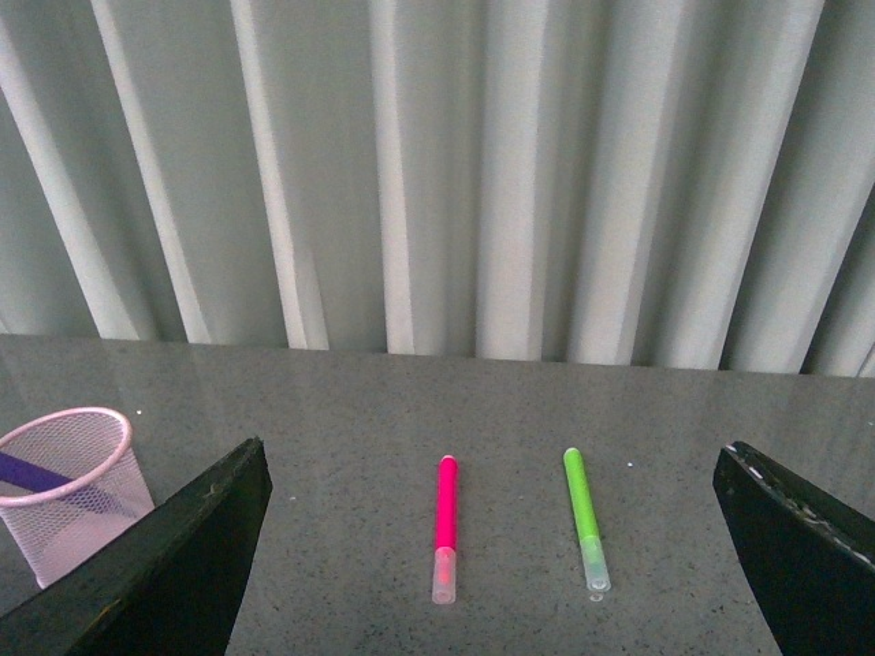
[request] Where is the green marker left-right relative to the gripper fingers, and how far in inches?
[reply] 4.1 to the right
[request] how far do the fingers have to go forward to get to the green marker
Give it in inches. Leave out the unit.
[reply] 9.1
